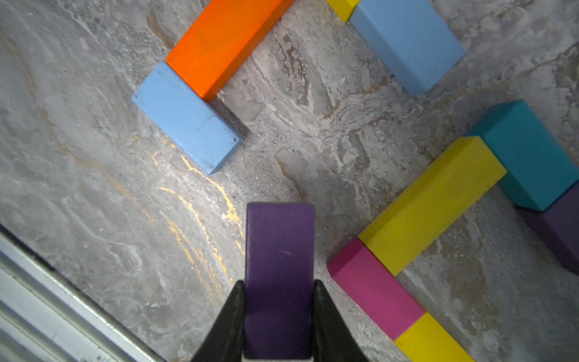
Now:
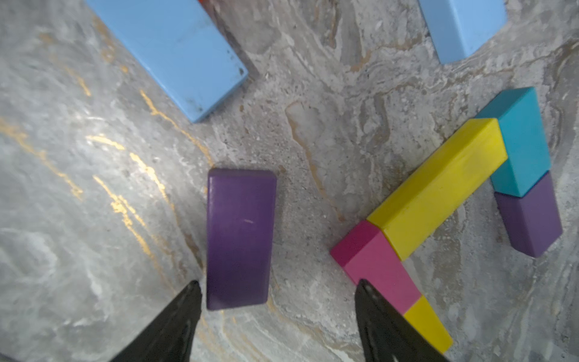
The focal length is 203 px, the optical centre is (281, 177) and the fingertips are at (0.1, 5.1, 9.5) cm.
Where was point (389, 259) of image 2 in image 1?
[380, 274]
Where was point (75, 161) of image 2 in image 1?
[150, 202]
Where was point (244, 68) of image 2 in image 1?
[236, 137]
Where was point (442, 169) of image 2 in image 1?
[423, 189]
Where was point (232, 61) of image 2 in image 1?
[228, 135]
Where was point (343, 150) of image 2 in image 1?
[326, 179]
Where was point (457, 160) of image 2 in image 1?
[437, 180]
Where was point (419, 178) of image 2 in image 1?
[404, 197]
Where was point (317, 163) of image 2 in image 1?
[305, 192]
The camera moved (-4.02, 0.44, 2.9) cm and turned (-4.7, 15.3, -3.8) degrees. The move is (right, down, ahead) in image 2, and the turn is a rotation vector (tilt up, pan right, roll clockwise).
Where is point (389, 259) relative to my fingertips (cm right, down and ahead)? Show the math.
Match in image 1: (380, 274)
Lens distortion: small
Corrected for the turn = (380, 274) rotated by (4.7, -15.3, 3.8) degrees = (312, 251)
Parallax in x = 312 - 389 = -77 px
Pixels from centre = 312 - 281 = 31 px
Depth = (focal length * move right - pixels from centre * move ahead) / parallax = (203 * (-4.02) - 31 * 2.9) / (-77) = (-816.06 - 89.9) / (-77) = -905.96 / (-77) = 11.8 cm
Right of the camera: about 6.3 cm
Down from the camera: about 4.5 cm
From the fingertips = (right, down, depth) - fingertips = (6.3, 4.5, 11.8) - (0.1, 5.1, 9.5) = (6.2, -0.6, 2.3) cm
Would the fingertips close on that exact spot? no
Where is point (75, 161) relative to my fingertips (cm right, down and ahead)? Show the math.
Match in image 1: (150, 202)
Lens distortion: small
Corrected for the turn = (150, 202) rotated by (4.7, -15.3, 3.8) degrees = (54, 176)
Parallax in x = 54 - 75 = -21 px
Pixels from centre = 54 - 281 = -227 px
Depth = (focal length * move right - pixels from centre * move ahead) / parallax = (203 * (-4.02) - (-227) * 2.9) / (-21) = (-816.06 - (-658.3)) / (-21) = -157.76 / (-21) = 7.5 cm
Right of the camera = (x - centre x) * depth / focal length = (75 - 281) * 7.5 / 203 = -7.6 cm
Down from the camera = (y - centre y) * depth / focal length = (161 - 177) * 7.5 / 203 = -0.6 cm
From the fingertips = (right, down, depth) - fingertips = (-7.6, -0.6, 7.5) - (0.1, 5.1, 9.5) = (-7.7, -5.7, -2.0) cm
Would the fingertips close on that exact spot? no
